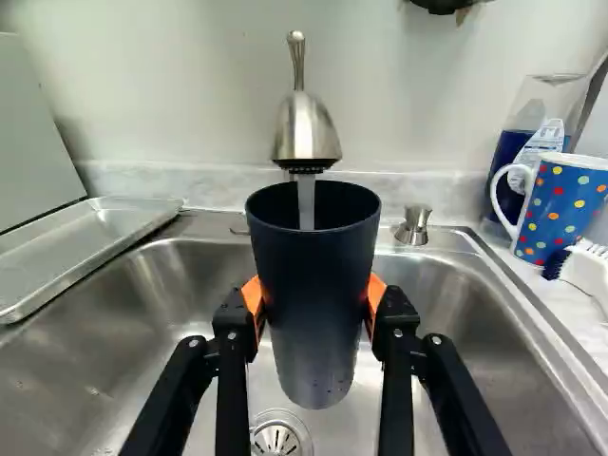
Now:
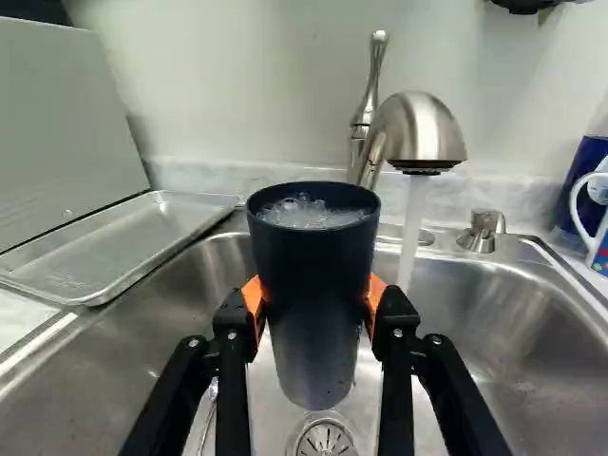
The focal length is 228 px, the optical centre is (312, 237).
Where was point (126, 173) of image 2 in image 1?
[57, 180]
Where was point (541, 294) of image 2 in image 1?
[467, 282]
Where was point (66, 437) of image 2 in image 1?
out of view
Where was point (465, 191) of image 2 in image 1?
[403, 187]
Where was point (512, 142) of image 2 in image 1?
[441, 139]
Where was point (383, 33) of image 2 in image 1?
[299, 34]
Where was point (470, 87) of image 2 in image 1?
[398, 87]
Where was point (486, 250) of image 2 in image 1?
[420, 243]
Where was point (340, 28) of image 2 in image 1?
[270, 29]
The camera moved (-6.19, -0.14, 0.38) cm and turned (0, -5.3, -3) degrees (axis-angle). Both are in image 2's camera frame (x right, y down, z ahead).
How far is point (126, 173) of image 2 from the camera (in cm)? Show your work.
Same point in image 1: (57, 180)
Lens distortion: too large to triangulate
Estimated depth ≈ 47.2 cm
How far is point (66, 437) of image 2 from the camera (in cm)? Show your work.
Same point in image 1: out of view, so can't triangulate
Estimated depth ≈ 21.0 cm
